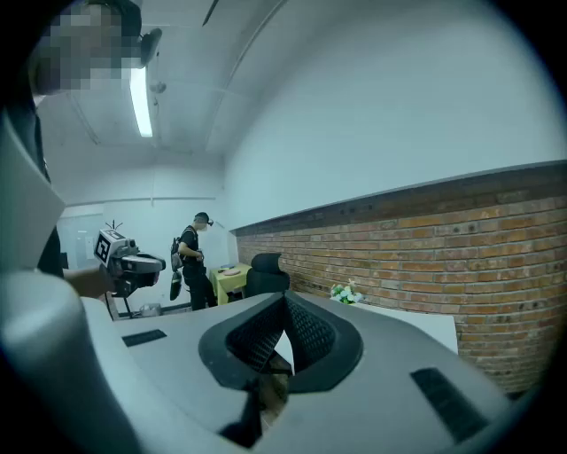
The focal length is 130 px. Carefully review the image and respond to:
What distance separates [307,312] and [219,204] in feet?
9.780

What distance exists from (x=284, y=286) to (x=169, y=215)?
8.178ft

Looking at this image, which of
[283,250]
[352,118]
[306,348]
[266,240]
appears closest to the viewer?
[306,348]

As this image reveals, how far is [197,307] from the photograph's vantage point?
1.480m

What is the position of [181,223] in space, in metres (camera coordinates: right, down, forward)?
(-1.952, -0.041, 2.176)

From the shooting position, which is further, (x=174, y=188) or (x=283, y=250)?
(x=174, y=188)

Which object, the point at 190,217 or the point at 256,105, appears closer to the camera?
the point at 256,105

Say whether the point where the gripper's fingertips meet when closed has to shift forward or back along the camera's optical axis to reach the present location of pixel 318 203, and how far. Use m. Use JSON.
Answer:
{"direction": "forward", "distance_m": 0.756}

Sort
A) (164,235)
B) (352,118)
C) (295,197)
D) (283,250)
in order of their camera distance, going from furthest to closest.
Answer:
(164,235)
(283,250)
(295,197)
(352,118)

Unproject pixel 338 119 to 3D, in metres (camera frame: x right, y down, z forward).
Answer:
(0.341, -0.664, 0.668)

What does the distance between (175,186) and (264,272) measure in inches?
97.75

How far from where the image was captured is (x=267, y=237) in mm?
1682

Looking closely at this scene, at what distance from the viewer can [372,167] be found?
57.1 centimetres

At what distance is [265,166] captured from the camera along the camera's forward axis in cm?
135.4

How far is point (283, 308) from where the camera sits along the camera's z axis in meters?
0.094

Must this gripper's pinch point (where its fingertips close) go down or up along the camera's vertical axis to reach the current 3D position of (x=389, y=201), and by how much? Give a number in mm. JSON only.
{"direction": "up", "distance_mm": 190}

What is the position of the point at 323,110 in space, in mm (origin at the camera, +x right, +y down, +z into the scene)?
(275, -801, 736)

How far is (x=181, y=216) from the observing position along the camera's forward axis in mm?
2184

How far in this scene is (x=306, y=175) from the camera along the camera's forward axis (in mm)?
919

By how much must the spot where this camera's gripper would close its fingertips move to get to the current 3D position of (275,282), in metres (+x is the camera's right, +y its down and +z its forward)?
(-0.066, 0.405, 0.931)

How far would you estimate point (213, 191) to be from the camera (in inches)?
102.56

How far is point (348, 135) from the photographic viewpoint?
0.641 metres

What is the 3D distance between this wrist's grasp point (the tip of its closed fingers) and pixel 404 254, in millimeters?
822

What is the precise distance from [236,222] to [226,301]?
1.206 meters

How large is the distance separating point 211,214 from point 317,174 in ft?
7.956

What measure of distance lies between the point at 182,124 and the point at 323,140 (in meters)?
2.455

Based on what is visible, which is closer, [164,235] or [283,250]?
[283,250]
